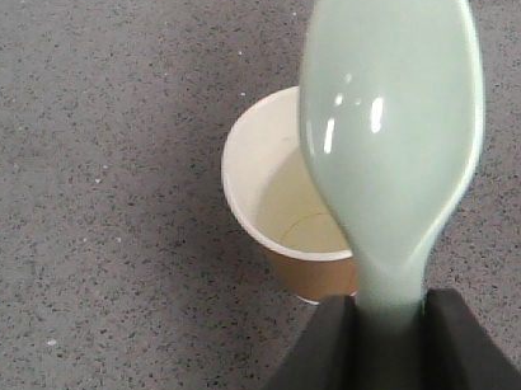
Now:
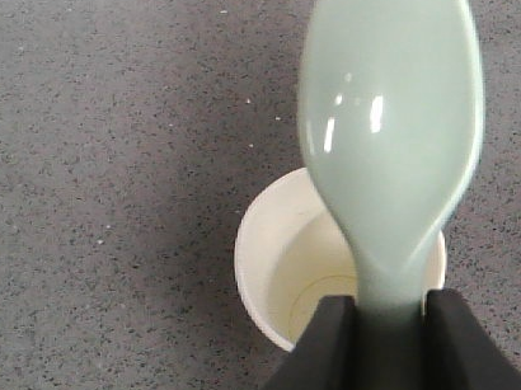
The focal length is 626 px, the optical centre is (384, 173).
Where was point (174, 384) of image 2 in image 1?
[168, 311]
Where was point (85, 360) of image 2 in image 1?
[83, 288]
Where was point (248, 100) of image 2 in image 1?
[240, 52]
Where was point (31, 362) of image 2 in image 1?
[31, 290]
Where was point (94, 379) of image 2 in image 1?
[91, 305]
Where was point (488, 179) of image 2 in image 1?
hidden
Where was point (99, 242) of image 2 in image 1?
[97, 180]
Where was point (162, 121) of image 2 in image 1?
[157, 70]
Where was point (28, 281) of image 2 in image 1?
[29, 215]
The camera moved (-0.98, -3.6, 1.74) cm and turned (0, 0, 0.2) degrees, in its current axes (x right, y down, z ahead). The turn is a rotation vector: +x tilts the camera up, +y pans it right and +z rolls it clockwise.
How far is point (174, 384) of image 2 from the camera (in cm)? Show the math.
Same point in image 1: (168, 311)
Lens distortion: small
With the camera's turn undone = (168, 311) rotated by (0, 0, -0.2) degrees = (168, 312)
Shift in y = 312 - 384 = -72 px
Pixels from centre = 312 - 173 = 139 px
Depth = (focal length * move down - pixels from centre * move ahead) / shift = (626 * (-3.6) - 139 * 1.74) / (-72) = (-2253.6 - 241.86) / (-72) = -2495.46 / (-72) = 34.7 cm
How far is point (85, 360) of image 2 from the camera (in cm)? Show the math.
Same point in image 1: (83, 288)
Lens distortion: small
With the camera's turn undone = (83, 288) rotated by (0, 0, -0.2) degrees = (83, 289)
Shift in y = 289 - 360 = -71 px
Pixels from centre = 289 - 173 = 116 px
Depth = (focal length * move down - pixels from centre * move ahead) / shift = (626 * (-3.6) - 116 * 1.74) / (-71) = (-2253.6 - 201.84) / (-71) = -2455.44 / (-71) = 34.6 cm
